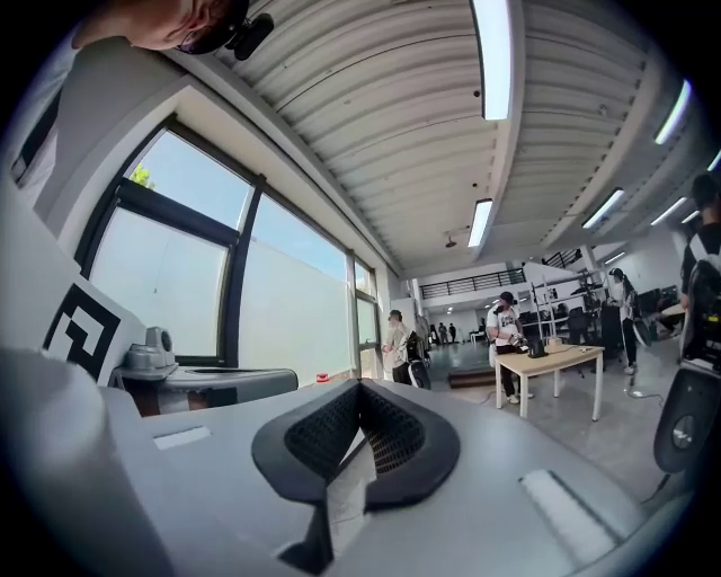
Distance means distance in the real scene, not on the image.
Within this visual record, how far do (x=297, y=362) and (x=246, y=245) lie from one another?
1052mm

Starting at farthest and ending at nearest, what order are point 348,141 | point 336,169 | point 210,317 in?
point 336,169 → point 348,141 → point 210,317

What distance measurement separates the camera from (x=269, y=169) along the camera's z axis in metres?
1.17

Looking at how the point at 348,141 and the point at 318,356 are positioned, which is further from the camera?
the point at 318,356

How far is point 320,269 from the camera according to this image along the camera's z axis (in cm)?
195.1

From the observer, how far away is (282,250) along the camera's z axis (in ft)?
4.78

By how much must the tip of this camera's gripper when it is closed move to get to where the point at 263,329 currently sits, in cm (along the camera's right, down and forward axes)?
(-71.1, 23.4, 106.1)

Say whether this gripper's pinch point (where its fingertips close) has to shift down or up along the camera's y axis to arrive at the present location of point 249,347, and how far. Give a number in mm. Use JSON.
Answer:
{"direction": "down", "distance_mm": 339}

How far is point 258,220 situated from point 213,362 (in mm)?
1112

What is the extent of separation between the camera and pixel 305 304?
5.392 feet

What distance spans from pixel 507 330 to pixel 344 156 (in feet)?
9.29

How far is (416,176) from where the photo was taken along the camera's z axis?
163.2 cm

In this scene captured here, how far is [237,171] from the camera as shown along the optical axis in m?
1.03

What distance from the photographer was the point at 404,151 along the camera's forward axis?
1.34m

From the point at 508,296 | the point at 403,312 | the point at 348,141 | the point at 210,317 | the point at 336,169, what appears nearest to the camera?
the point at 210,317

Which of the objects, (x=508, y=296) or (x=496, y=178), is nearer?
(x=496, y=178)

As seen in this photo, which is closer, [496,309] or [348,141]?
[348,141]

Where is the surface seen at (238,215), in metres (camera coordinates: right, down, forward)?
(-0.916, -0.575, 1.079)

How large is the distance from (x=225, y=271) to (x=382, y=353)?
2750 millimetres

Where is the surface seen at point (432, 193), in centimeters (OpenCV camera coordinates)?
(91.3, -122.5, 186.4)

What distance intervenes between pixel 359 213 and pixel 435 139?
123.7 centimetres

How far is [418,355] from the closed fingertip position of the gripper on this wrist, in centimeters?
240.1

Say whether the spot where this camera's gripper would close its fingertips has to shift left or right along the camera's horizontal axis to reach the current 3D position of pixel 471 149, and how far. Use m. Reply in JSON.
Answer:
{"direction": "right", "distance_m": 1.127}

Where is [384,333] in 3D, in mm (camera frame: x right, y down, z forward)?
(474, 764, 3056)

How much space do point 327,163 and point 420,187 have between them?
110.4 centimetres

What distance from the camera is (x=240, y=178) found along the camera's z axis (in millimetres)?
1085

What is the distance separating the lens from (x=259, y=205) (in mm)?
1258
